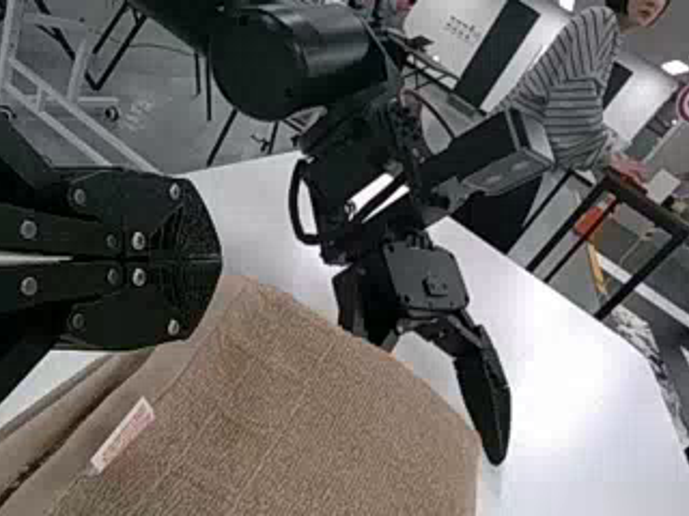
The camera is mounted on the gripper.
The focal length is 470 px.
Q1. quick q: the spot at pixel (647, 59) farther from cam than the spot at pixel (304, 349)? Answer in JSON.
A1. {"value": true}

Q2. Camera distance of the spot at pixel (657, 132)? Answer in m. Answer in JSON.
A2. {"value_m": 5.74}

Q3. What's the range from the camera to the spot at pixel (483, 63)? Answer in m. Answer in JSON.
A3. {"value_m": 5.27}

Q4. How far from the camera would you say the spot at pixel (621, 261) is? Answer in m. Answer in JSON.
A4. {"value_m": 5.17}

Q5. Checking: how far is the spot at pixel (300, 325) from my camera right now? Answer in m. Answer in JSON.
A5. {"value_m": 0.24}

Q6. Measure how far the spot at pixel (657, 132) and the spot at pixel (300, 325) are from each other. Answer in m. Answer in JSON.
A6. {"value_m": 7.05}

